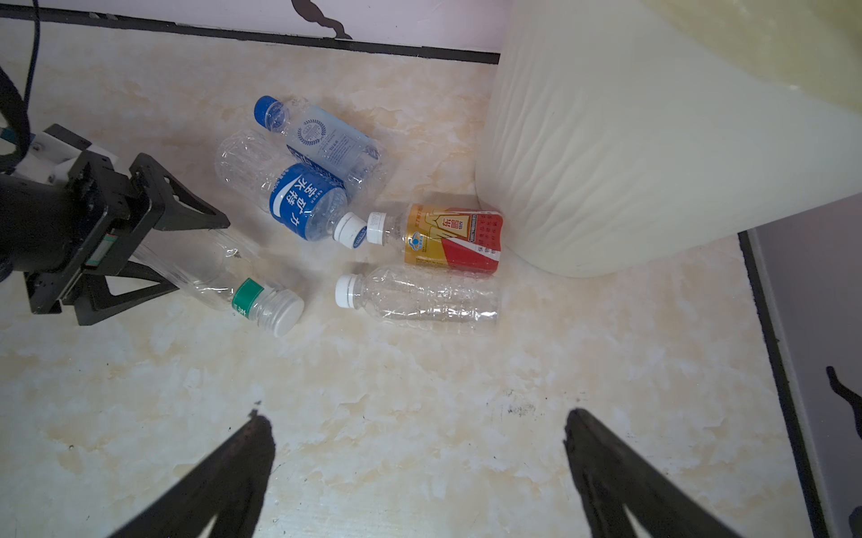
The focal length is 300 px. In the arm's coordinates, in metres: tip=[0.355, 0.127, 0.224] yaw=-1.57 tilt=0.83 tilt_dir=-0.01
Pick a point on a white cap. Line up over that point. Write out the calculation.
White cap: pixel (345, 284)
Going straight down, the gripper lands at: (413, 393)
Gap right in the picture ≈ -0.065 m
Gap up in the picture ≈ 0.092 m
Picture right, in the arm's axes = (cos(yaw), sin(yaw)) = (cos(-1.57), sin(-1.57)) = (0.001, -1.000)
Picture up, in the arm's axes = (-sin(yaw), cos(yaw)) = (1.000, 0.001)
Move = gap right × picture right + gap up × picture up = -0.065 × (0.001, -1.000) + 0.092 × (1.000, 0.001) = (0.092, 0.065) m
Target = tip + move = (0.355, 0.127) + (0.092, 0.065) = (0.447, 0.192) m
Distance to move = √(0.092² + 0.065²) = 0.113 m
Lined up to begin with (within 0.02 m)? 0.113 ≥ 0.02, so no
